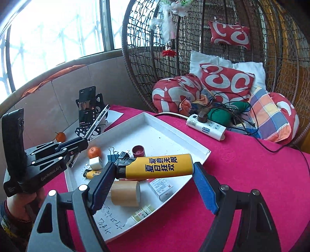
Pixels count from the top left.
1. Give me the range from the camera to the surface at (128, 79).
Roughly 70.5 cm
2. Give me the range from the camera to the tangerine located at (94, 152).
Roughly 28.8 cm
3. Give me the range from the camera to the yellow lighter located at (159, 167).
Roughly 10.9 cm
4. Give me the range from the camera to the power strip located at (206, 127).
Roughly 33.0 cm
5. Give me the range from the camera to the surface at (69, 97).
Roughly 42.1 cm
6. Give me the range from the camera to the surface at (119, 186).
Roughly 19.3 cm
